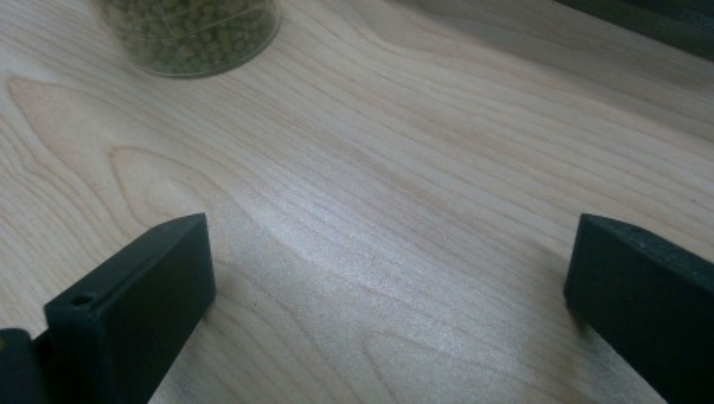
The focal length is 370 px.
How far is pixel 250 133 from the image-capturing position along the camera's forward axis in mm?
108

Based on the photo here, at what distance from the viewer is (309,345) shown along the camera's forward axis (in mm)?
80

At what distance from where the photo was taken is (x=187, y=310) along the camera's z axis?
65 millimetres

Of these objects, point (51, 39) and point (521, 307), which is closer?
point (521, 307)

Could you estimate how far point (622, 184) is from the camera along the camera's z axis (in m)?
0.097

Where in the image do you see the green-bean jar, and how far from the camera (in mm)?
[191,34], 104 mm

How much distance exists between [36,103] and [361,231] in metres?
0.112

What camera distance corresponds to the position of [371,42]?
0.125 meters

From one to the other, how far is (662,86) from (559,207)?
6.1cm

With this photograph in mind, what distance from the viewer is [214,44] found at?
0.359 ft

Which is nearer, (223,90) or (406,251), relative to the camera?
(406,251)

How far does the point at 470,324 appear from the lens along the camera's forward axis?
0.267 feet

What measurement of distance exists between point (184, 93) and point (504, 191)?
10.1cm

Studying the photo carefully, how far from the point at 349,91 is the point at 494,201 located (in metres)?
0.055

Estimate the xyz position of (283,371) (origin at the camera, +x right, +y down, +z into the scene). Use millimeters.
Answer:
(-15, 36, 77)

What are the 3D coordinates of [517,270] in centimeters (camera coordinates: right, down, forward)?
(3.8, 1.6, 8.7)

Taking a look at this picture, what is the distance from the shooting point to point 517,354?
3.08 inches

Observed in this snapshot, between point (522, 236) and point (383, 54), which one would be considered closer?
point (522, 236)
